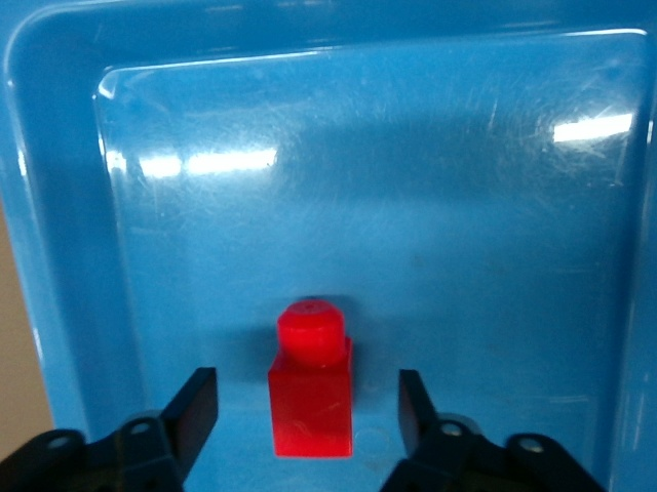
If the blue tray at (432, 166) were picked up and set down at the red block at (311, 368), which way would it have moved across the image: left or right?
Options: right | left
left
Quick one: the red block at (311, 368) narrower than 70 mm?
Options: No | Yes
Yes
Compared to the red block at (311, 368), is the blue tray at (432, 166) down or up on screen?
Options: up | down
up
